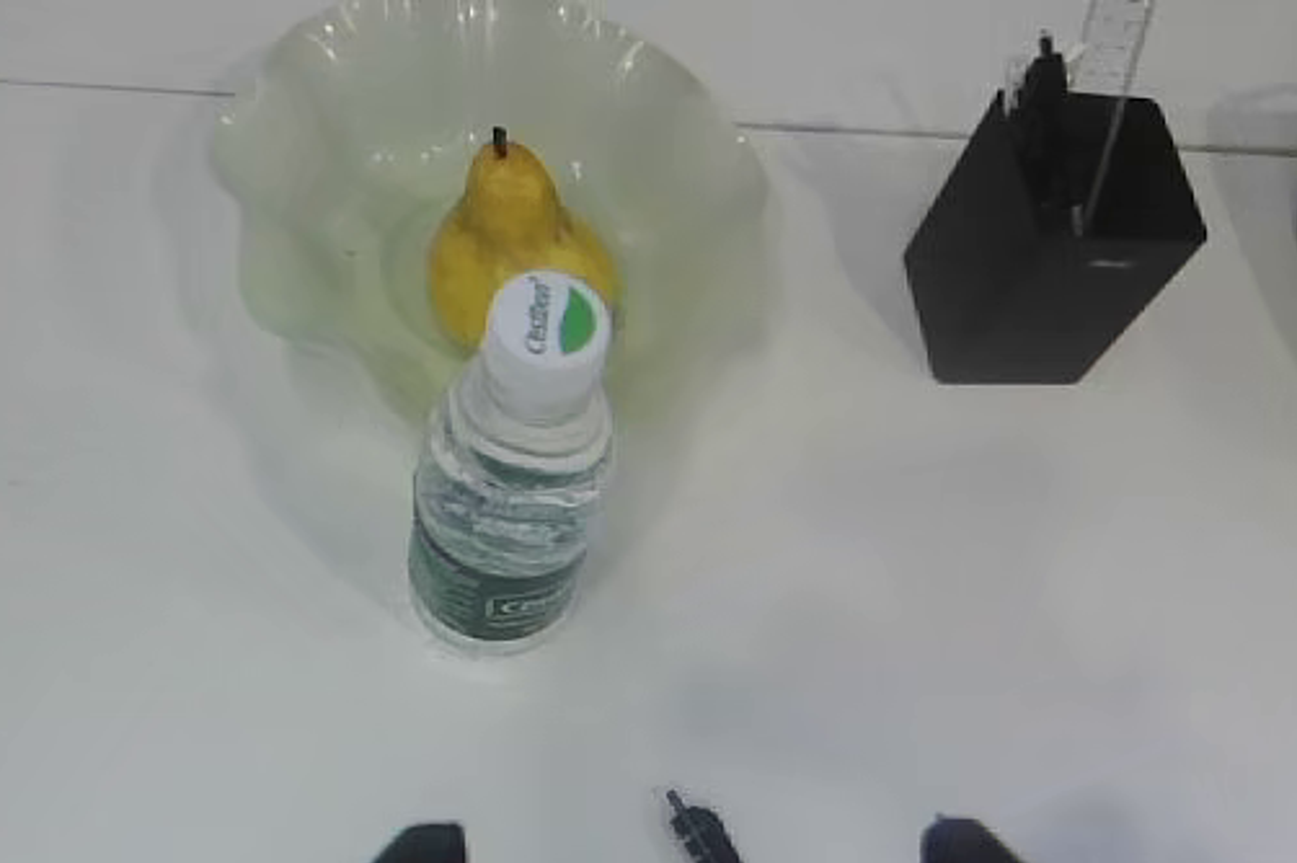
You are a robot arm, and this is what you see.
Looking at the gripper camera image, is the bottle cap near 551,324 wider than 1.8cm?

yes

Is the pen holder near 1021,298 found to the left or right of the pear in this wrist-cam image?

right

With the bottle cap near 551,324 as the goal, is the required motion of the pen holder near 1021,298 to the left or to the right in the image?

left

If the bottle cap near 551,324 stays put, does the pen holder near 1021,298 need a nudge closer to the camera or farther from the camera to meet it?

closer

